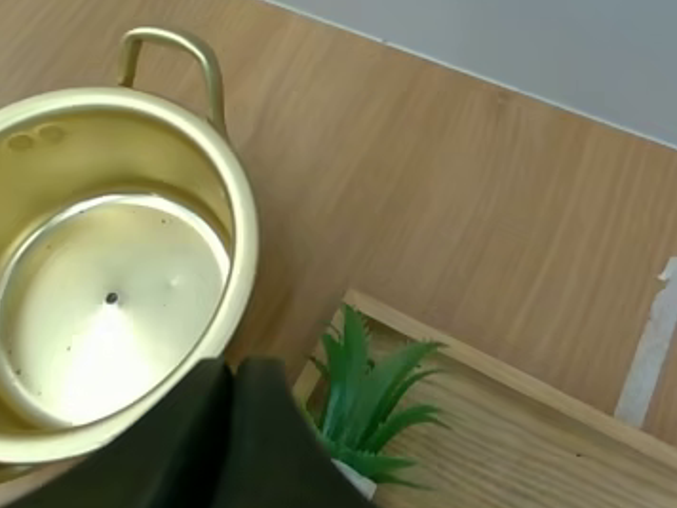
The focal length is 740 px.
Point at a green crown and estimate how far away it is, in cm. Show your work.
Location: (369, 396)
Edges: (325, 384), (435, 413)
Apparent size = √((435 - 325)² + (413 - 384)²) = 114 px
Real size ≈ 4.3 cm
Depth = focal length × real size / apparent size = 740 × 4.3 / 114 = 27.9 cm
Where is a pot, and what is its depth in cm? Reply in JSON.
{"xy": [48, 290], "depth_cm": 36.6}
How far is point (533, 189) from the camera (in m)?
0.374
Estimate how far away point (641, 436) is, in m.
0.289
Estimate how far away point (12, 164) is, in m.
0.349
